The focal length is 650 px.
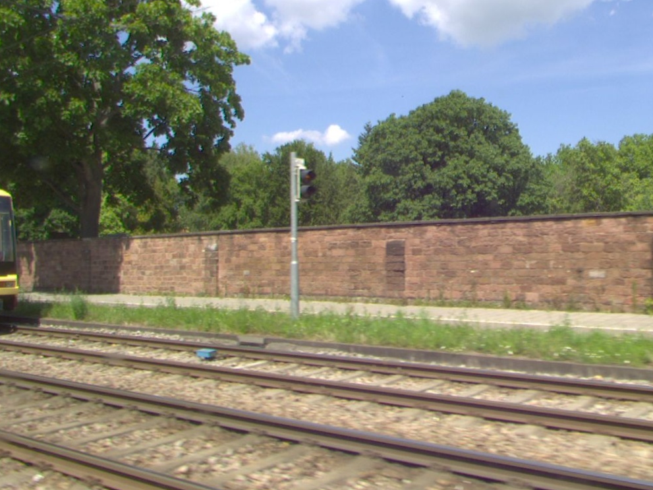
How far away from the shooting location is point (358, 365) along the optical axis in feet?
30.2

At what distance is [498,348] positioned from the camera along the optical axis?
8.85m

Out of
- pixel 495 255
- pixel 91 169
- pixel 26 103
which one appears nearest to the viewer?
pixel 495 255

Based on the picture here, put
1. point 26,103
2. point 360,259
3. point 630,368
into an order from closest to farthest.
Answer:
1. point 630,368
2. point 360,259
3. point 26,103

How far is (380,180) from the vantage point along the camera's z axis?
61229 millimetres

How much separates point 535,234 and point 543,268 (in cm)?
77

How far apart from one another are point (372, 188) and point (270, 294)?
43812mm

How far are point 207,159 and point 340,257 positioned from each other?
39.2ft

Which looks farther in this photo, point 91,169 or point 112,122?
point 112,122

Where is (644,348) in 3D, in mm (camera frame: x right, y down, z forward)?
(4194, 1315, 7979)

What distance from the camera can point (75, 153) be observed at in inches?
968

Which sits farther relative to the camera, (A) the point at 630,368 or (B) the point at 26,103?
(B) the point at 26,103

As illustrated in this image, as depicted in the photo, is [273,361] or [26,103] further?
[26,103]

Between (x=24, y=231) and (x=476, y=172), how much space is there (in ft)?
153

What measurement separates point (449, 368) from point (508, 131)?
61.5m

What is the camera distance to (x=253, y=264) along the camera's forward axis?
2076 cm

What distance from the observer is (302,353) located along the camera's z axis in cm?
1003

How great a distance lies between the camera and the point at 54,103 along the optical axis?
22.8m

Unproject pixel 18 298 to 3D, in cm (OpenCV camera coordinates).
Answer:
(-687, 118, 1622)

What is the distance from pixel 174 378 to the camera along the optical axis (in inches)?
352

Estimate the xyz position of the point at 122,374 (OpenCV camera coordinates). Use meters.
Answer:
(-2.73, 1.72, 9.47)

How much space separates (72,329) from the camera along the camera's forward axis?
610 inches

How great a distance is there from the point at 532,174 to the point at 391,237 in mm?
52729
